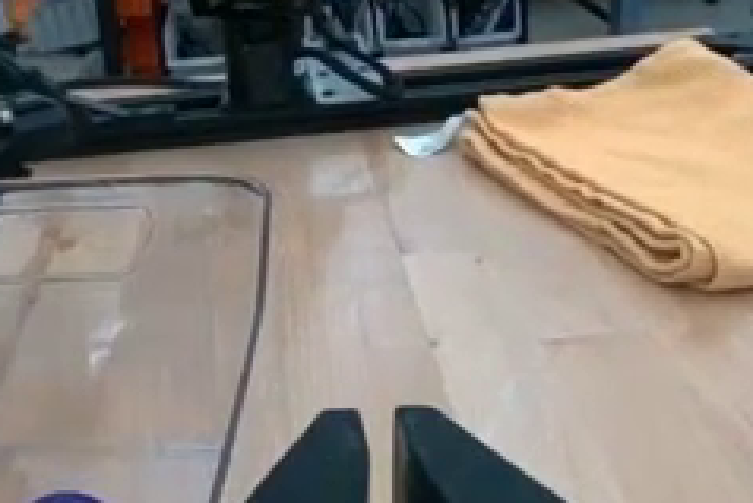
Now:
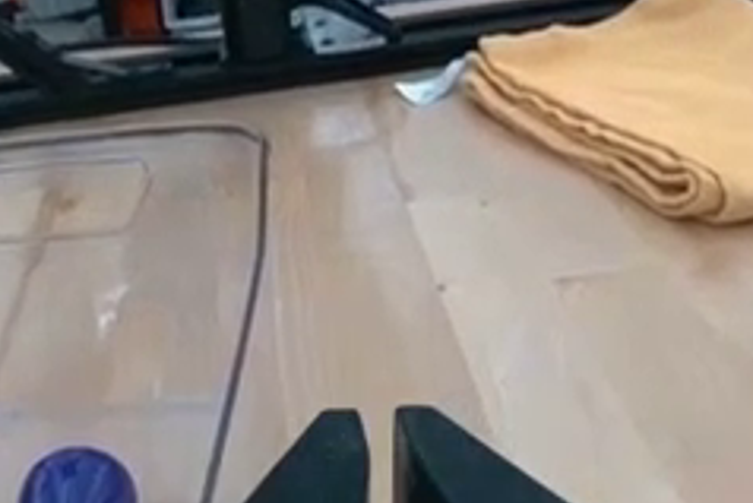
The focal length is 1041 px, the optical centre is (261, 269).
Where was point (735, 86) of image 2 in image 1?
[728, 155]
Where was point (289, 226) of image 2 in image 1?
[285, 274]
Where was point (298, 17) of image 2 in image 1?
[301, 67]
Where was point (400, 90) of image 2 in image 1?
[399, 143]
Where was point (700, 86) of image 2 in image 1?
[694, 154]
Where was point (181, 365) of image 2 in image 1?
[173, 410]
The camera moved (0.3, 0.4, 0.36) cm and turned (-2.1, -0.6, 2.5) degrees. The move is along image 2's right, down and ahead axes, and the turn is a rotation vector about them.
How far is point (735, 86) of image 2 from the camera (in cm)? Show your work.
Same point in image 1: (728, 155)
Lens distortion: small
Corrected for the turn = (728, 155) rotated by (2.1, 0.6, -2.5) degrees = (737, 95)
Parallax in y = 95 − 86 = 9 px, too small to triangulate
Depth by eye ≈ 50.6 cm
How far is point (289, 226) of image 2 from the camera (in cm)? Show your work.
Same point in image 1: (285, 274)
Lens distortion: small
Corrected for the turn = (285, 274) rotated by (2.1, 0.6, -2.5) degrees = (295, 235)
Parallax in y = 235 − 226 = 9 px, too small to triangulate
Depth by eye ≈ 47.0 cm
